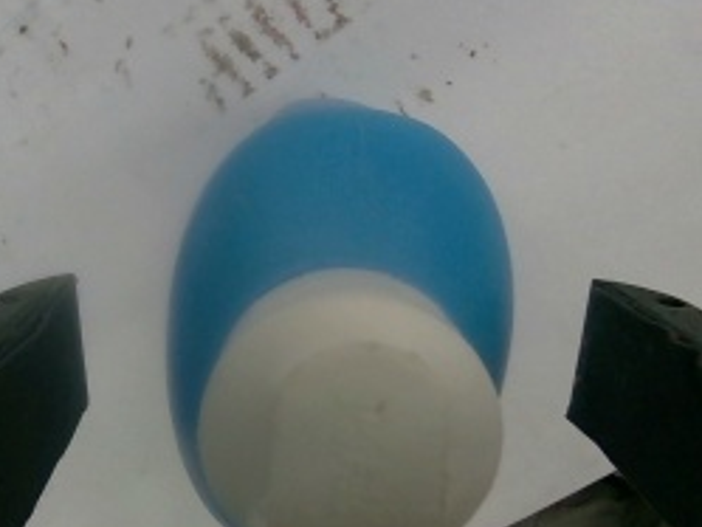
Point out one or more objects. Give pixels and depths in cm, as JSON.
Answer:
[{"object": "upright blue bottle", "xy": [342, 336], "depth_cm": 5.6}]

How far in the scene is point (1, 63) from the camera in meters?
0.23

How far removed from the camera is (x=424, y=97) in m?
0.24

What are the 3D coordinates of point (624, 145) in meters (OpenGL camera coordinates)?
(0.104, 0.046, -0.252)

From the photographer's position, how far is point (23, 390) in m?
0.08

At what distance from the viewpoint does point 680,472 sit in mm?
83

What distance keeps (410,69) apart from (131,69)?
0.11 meters

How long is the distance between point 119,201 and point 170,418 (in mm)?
99

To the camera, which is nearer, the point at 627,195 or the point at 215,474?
the point at 215,474

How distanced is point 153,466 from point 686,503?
9.38 inches

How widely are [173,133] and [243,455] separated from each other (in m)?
0.20

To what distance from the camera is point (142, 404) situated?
0.862ft

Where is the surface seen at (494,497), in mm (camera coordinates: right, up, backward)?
(63, -105, -286)

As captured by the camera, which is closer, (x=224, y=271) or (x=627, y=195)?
(x=224, y=271)

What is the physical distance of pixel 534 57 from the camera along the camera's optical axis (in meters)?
0.24

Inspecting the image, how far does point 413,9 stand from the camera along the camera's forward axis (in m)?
0.23

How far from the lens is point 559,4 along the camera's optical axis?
0.780 feet

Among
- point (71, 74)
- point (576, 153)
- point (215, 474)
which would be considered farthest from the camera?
point (576, 153)
